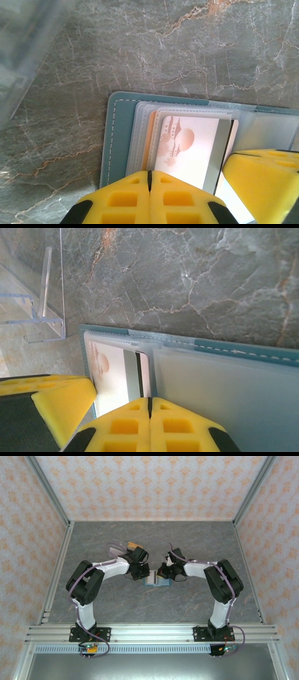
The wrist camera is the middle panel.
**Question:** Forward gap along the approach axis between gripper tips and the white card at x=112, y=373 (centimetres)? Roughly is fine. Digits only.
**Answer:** 2

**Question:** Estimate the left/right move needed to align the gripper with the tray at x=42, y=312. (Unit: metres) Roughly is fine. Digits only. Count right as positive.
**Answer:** -0.12

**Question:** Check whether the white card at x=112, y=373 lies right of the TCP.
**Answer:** No.

